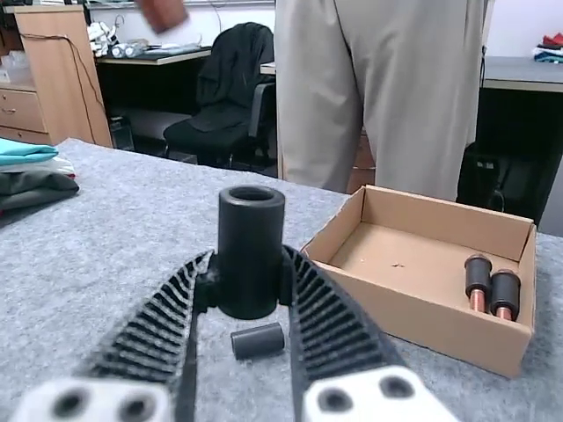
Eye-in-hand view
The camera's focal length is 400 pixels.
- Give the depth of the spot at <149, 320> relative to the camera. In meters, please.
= 0.096
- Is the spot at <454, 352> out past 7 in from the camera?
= Yes
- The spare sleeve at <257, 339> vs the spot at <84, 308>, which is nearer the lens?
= spare sleeve at <257, 339>
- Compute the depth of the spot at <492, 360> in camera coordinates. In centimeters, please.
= 24.3
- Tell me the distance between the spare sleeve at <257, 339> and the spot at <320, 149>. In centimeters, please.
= 50.0
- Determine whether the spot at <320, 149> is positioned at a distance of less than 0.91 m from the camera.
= Yes
